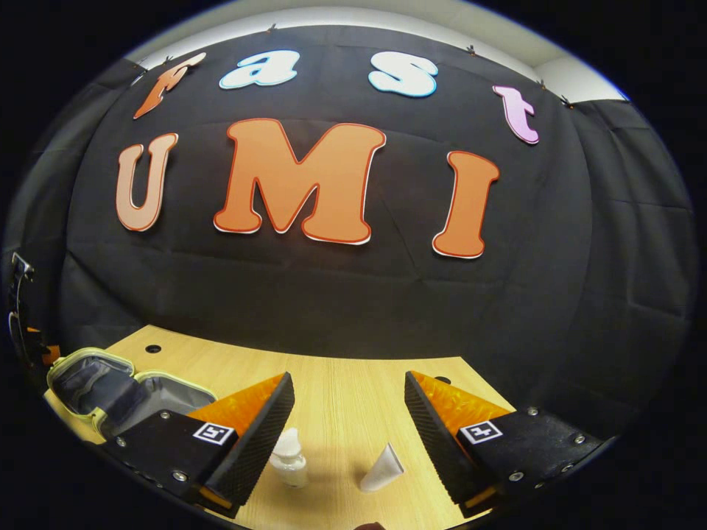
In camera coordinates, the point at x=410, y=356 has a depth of 614 mm.
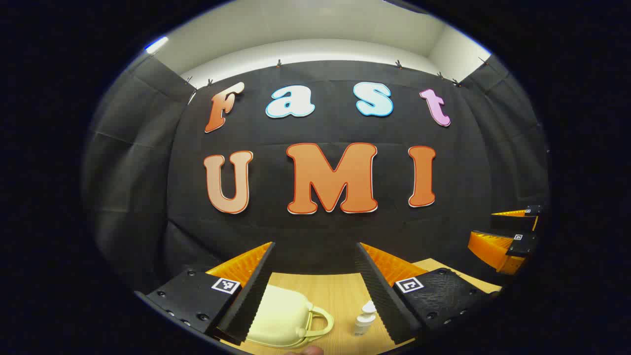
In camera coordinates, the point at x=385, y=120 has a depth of 671 mm.
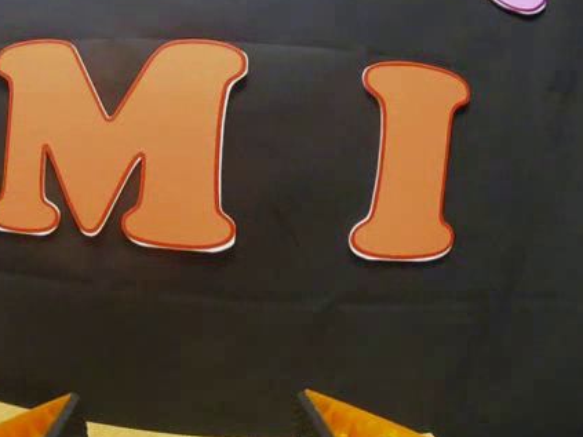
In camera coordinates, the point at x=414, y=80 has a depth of 574 mm.
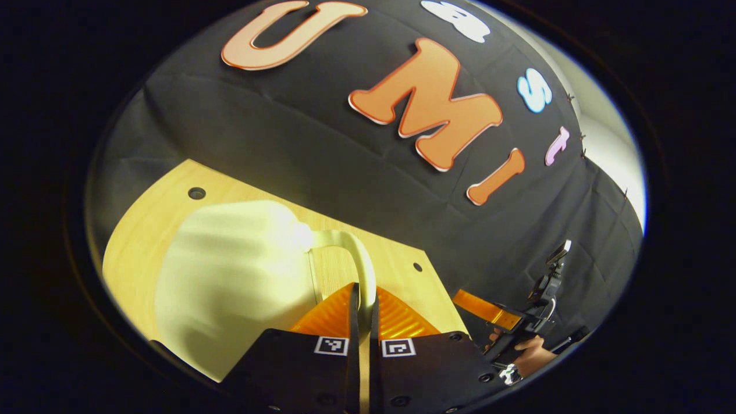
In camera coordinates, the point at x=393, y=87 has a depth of 343 mm.
